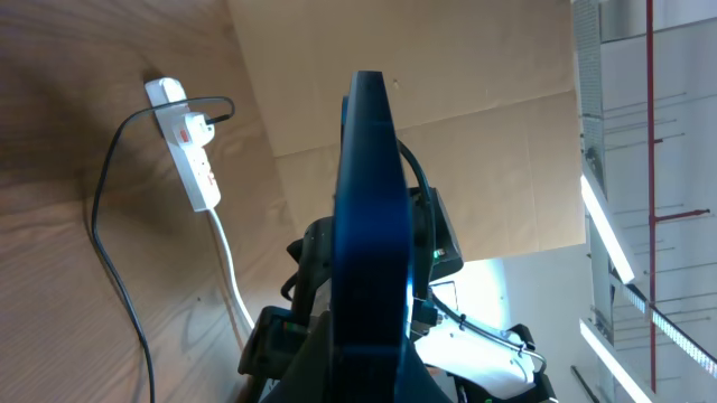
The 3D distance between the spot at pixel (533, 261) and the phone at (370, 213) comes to 12.9 ft.
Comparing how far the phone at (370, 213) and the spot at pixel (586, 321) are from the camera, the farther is the spot at pixel (586, 321).
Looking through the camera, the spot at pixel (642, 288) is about 10.6 ft away.
